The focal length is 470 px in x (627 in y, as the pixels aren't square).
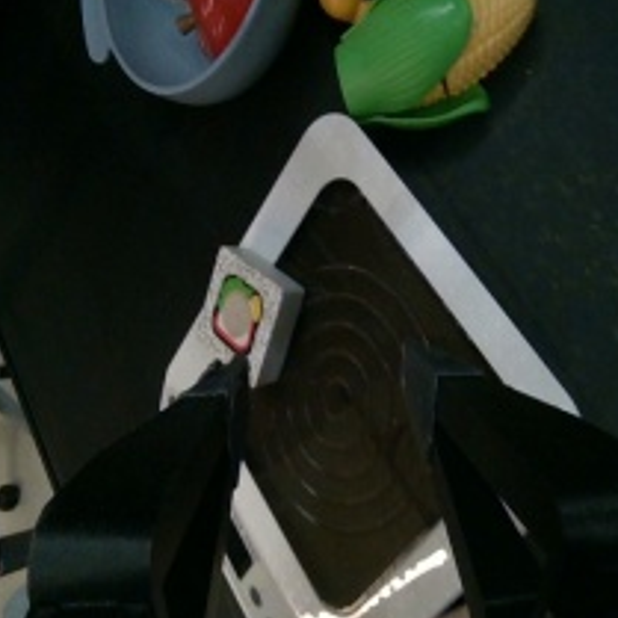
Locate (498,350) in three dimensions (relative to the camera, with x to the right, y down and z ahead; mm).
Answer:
(81, 13, 199)

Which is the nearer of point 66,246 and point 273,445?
point 273,445

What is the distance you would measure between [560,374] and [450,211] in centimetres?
7.2

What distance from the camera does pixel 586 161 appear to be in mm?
194

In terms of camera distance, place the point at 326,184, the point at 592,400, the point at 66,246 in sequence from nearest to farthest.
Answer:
the point at 592,400 → the point at 326,184 → the point at 66,246

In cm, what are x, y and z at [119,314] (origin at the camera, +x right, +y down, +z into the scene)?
(-14.1, 0.3, 34.4)

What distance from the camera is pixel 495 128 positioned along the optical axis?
21.2cm

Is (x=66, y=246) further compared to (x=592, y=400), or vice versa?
(x=66, y=246)

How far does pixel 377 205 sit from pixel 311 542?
0.138 metres

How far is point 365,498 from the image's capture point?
9.26 inches

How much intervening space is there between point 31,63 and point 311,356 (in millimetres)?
357

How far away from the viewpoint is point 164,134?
12.83 inches

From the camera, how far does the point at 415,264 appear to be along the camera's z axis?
0.221 meters

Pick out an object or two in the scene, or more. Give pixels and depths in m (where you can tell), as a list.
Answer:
- bowl [190,13]
- desk [42,205]: 0.401 m
- white tray [456,258]: 0.209 m

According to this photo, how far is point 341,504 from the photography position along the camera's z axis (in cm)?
24.2

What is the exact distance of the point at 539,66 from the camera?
0.204 m

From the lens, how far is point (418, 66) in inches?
7.94

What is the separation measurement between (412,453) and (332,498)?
49 mm
